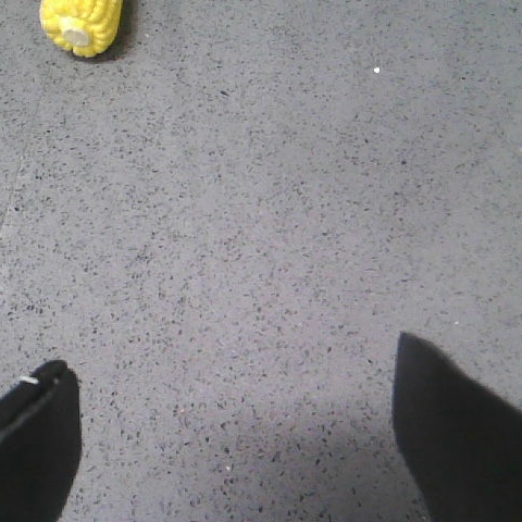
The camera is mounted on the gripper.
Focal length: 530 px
Going 13 centimetres along the direction the fingers point: short of the corn at (82, 26) still? Return a boolean.
=> True
Quick one: is the corn at (82, 26) leftward of the tool tip? Return a boolean.
=> True
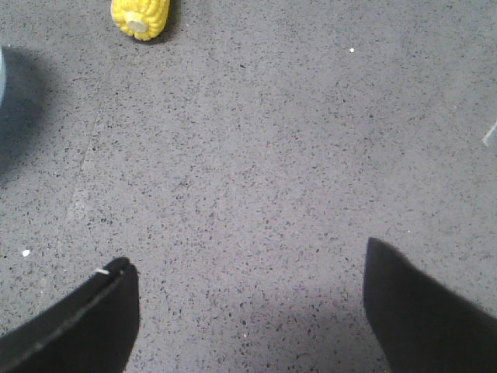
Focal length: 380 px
Going 10 centimetres along the direction the fingers point: short of the corn at (140, 19) still? Return a boolean.
=> True
Quick one: is the corn at (140, 19) leftward of the tool tip? Return a boolean.
=> True
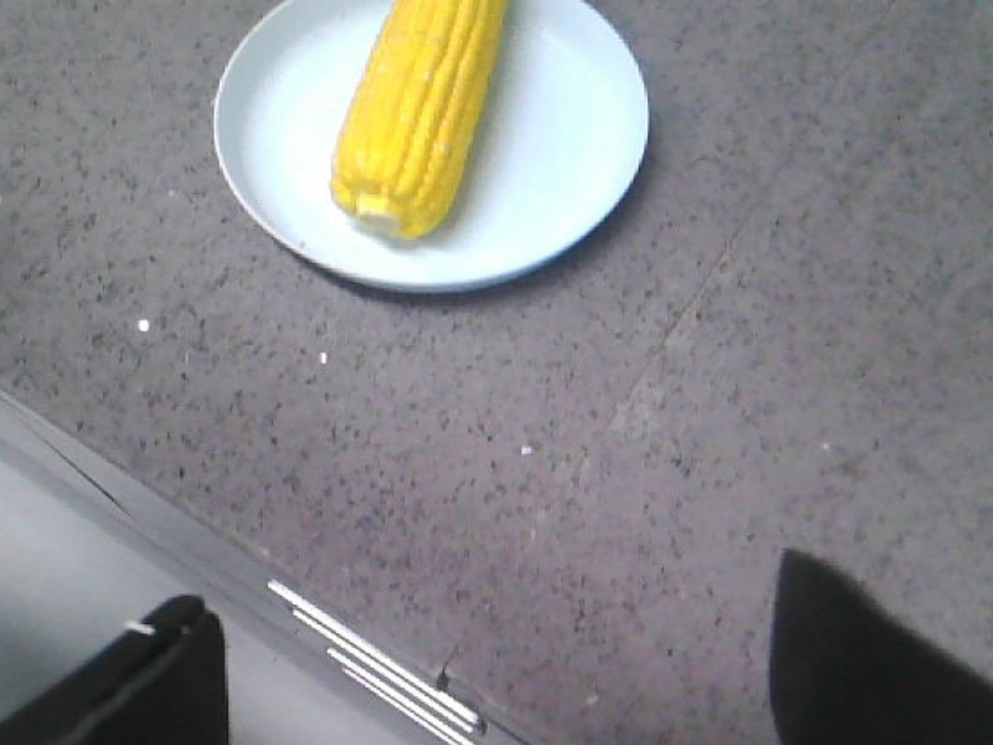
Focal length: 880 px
Going 52 centimetres along the direction the fingers point: short of the plate at (558, 148) still? Return a boolean.
=> False
Quick one: is the corn at (418, 99) leftward of the tool tip? Return a boolean.
=> True
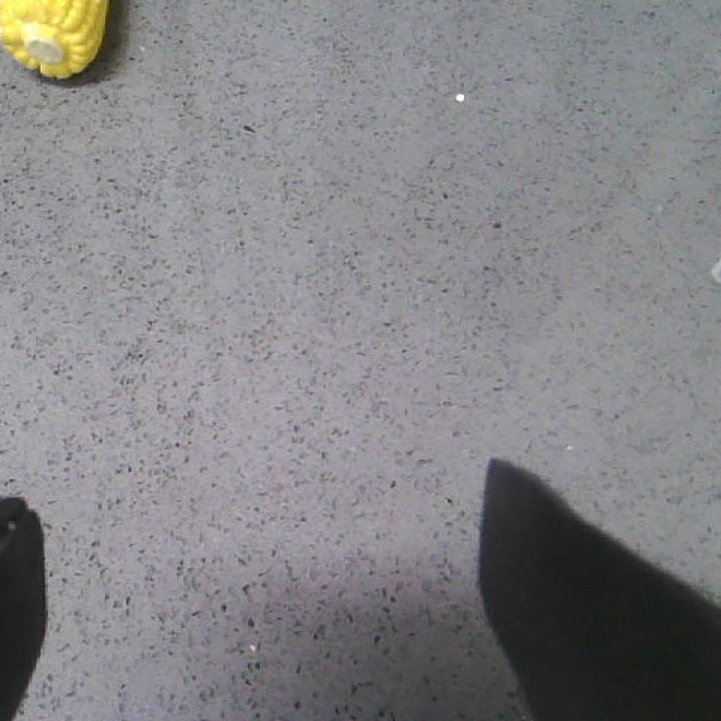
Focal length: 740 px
Going 20 centimetres along the direction the fingers point: short of the corn at (54, 36) still? Return a boolean.
=> True
Quick one: is the corn at (54, 36) leftward of the tool tip? Return a boolean.
=> True
